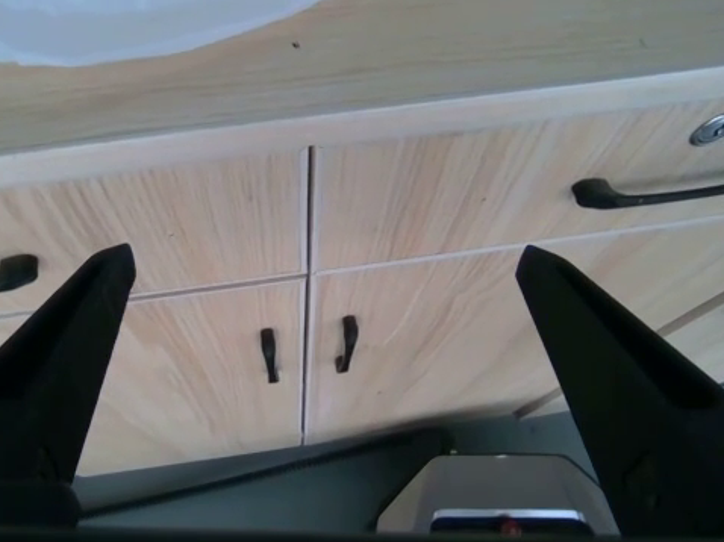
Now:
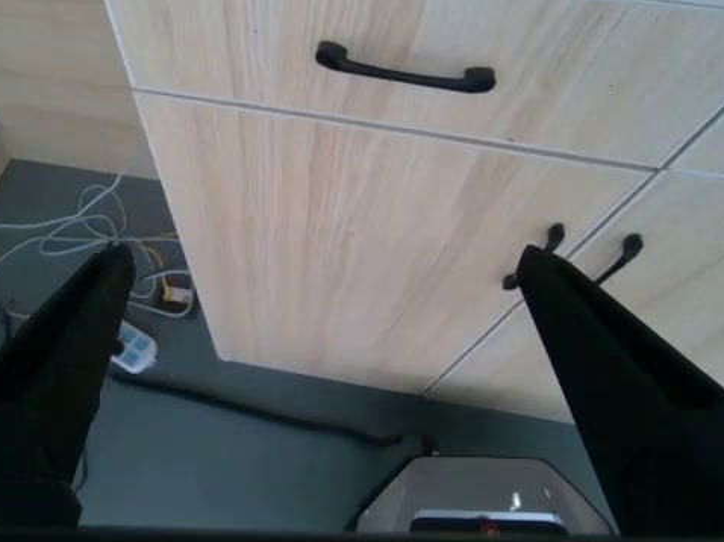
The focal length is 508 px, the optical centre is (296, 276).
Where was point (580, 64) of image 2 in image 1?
[115, 231]
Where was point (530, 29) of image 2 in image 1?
[22, 220]
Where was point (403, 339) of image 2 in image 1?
[234, 423]
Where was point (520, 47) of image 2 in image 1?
[33, 235]
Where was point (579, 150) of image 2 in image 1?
[209, 283]
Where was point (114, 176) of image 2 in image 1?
out of view
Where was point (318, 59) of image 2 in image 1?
out of view
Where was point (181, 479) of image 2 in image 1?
out of view
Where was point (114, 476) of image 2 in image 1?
out of view
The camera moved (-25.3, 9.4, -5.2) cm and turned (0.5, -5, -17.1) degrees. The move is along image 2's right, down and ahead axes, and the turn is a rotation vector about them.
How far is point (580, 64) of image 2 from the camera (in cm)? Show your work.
Match in image 1: (115, 231)
Lens distortion: small
With the camera's turn undone = (115, 231) rotated by (-0.5, 5, 17.1) degrees = (183, 193)
Parallax in x = 183 - 580 = -397 px
Pixels from centre = 183 - 296 = -113 px
Depth = (focal length * move right - pixels from centre * move ahead) / parallax = (508 * (-25.3) - (-113) * (-5.2)) / (-397) = (-12852.4 - 587.6) / (-397) = -13440 / (-397) = 33.9 cm
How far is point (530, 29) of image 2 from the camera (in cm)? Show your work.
Match in image 1: (22, 220)
Lens distortion: small
With the camera's turn undone = (22, 220) rotated by (-0.5, 5, 17.1) degrees = (103, 158)
Parallax in x = 103 - 530 = -427 px
Pixels from centre = 103 - 296 = -193 px
Depth = (focal length * move right - pixels from centre * move ahead) / parallax = (508 * (-25.3) - (-193) * (-5.2)) / (-427) = (-12852.4 - 1003.6) / (-427) = -13856 / (-427) = 32.4 cm
